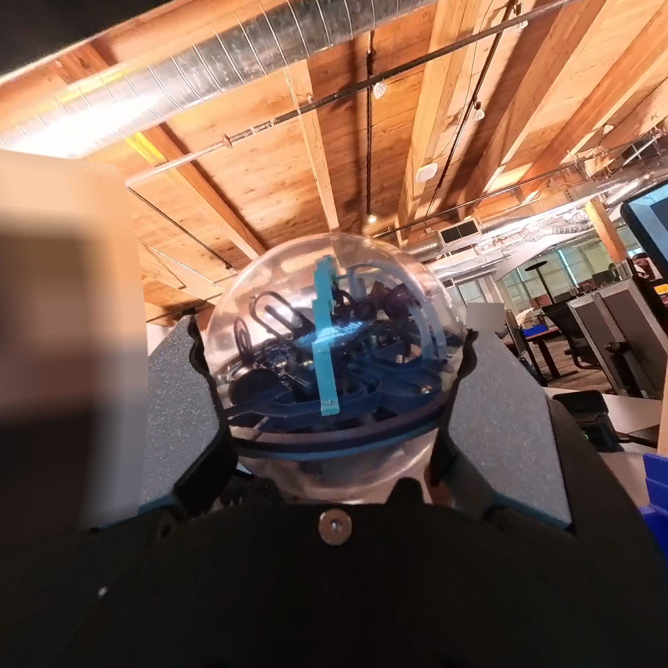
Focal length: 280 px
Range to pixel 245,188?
10.9 feet
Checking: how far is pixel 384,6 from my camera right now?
4.5 feet
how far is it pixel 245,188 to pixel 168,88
6.5 feet
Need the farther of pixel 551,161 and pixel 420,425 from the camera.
pixel 551,161
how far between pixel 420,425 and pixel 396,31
10.8 feet
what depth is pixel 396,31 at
7.4 feet
